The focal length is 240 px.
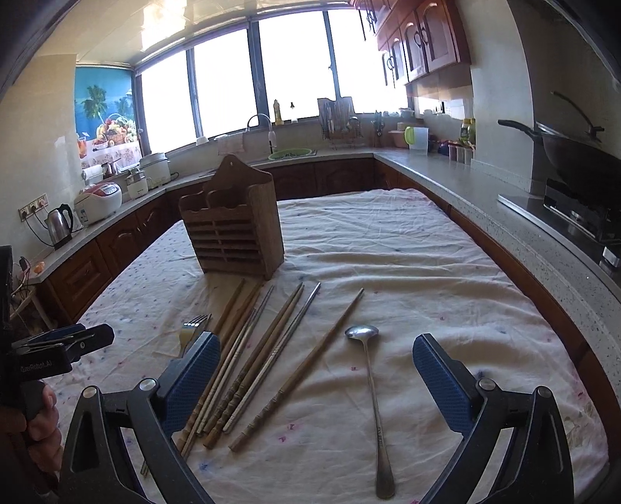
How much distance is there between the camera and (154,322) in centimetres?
28.4

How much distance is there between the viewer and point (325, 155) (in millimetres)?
1306

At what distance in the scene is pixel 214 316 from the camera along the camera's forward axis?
292mm

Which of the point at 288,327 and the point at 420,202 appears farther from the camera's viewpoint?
the point at 420,202

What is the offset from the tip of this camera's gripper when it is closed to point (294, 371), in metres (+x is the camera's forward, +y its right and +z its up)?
(0.082, -0.021, -0.063)

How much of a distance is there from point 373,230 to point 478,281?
228 mm

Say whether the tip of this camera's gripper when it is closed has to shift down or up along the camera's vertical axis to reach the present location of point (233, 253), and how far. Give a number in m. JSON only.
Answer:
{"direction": "up", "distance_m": 0.056}

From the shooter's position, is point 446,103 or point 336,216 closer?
point 336,216

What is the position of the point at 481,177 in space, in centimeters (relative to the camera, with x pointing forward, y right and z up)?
(62.0, 55.5, 29.9)

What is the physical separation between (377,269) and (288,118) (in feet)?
6.265

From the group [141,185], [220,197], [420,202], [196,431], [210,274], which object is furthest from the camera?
[141,185]

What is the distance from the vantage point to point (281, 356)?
0.751 feet

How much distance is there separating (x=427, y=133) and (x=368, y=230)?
3.412 ft

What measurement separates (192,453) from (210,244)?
0.977 feet

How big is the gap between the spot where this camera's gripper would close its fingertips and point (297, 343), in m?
0.122

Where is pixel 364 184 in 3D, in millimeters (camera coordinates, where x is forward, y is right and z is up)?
(1372, 298, 497)

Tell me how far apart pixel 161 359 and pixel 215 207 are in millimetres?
216

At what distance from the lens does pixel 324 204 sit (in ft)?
2.013

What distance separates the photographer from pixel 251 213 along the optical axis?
300 millimetres

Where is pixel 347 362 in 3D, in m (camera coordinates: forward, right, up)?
(0.213, 0.030, -0.091)

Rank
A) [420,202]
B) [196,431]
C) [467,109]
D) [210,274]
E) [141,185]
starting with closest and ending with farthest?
1. [196,431]
2. [210,274]
3. [420,202]
4. [467,109]
5. [141,185]

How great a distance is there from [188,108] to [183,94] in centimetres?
18.3

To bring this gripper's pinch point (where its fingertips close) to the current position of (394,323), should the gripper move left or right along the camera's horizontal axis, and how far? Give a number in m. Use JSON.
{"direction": "right", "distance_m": 0.085}

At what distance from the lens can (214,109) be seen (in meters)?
1.736

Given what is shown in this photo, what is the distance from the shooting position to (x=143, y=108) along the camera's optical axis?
62.65 inches

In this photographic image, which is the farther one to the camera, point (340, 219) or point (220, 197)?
point (340, 219)

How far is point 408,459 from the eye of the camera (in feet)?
0.399
